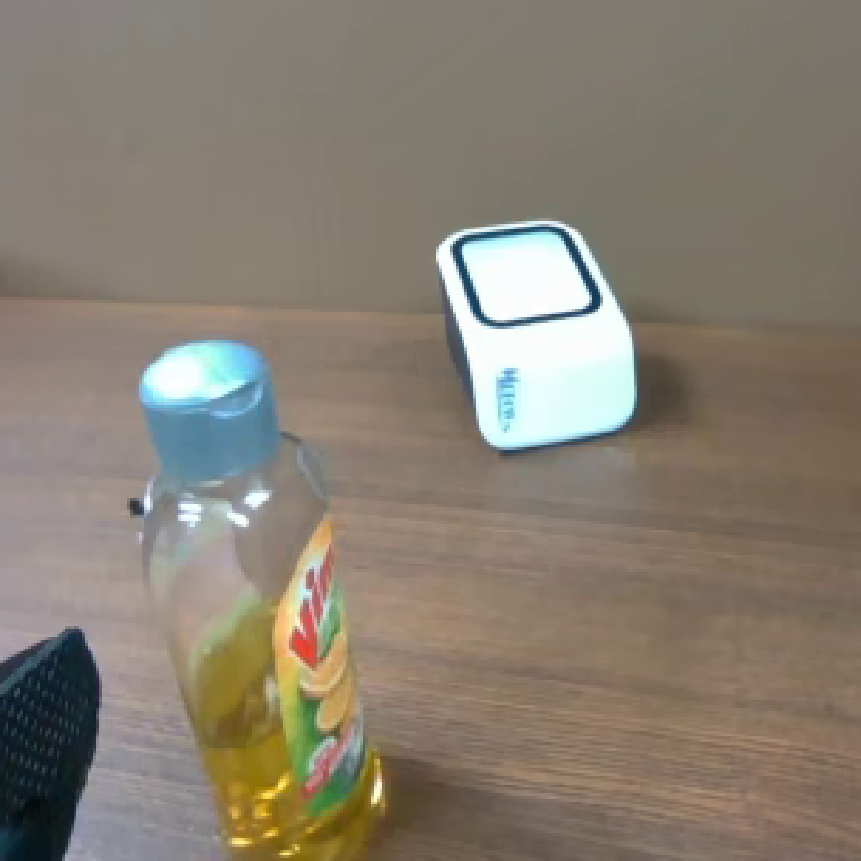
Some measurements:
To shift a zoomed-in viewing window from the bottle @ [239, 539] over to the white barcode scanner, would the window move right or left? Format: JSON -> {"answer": "right"}
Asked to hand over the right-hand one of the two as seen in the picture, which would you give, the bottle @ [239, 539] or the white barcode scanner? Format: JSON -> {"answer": "the white barcode scanner"}
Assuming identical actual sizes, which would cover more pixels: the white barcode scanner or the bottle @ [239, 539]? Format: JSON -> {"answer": "the bottle"}
